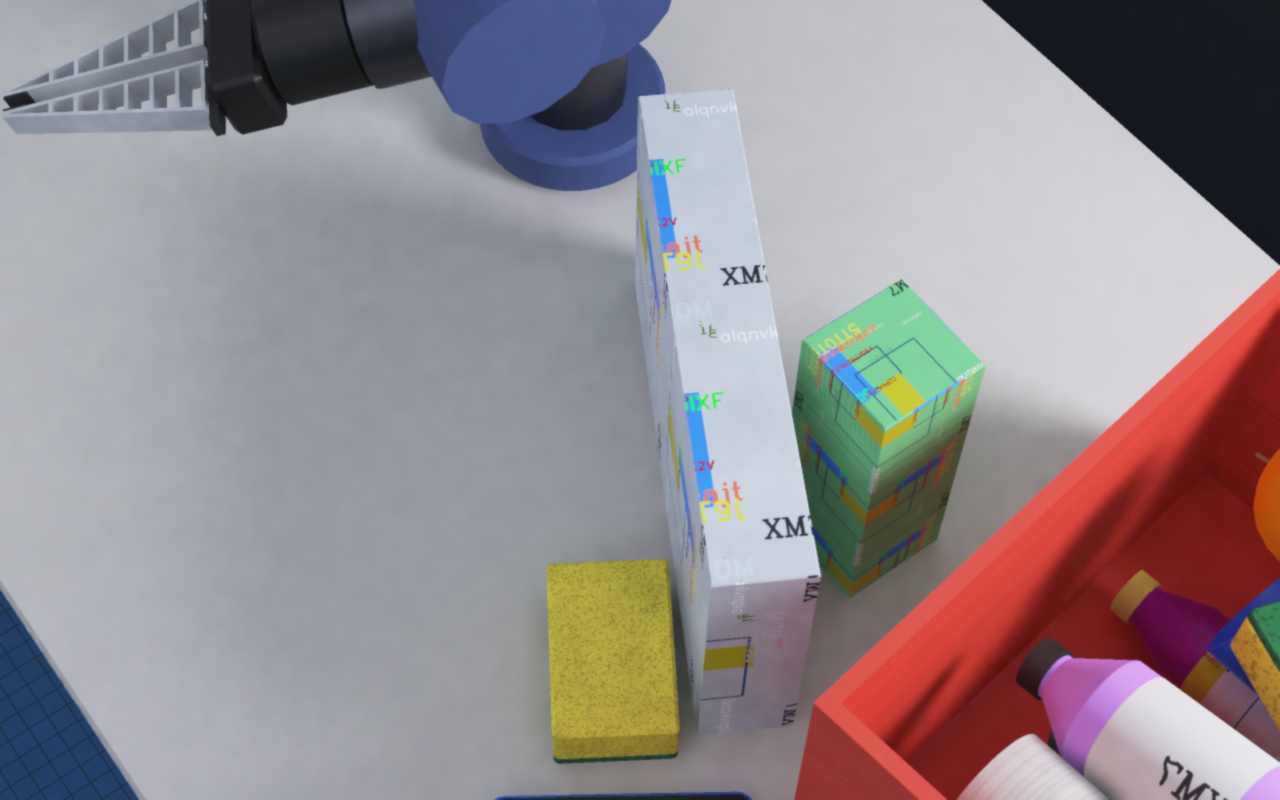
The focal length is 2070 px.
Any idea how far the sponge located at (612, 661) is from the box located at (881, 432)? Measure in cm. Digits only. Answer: 21.4
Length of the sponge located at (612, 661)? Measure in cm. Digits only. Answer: 11.5
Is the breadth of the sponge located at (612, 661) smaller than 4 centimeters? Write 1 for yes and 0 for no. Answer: 0
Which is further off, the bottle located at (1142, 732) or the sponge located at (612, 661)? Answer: sponge
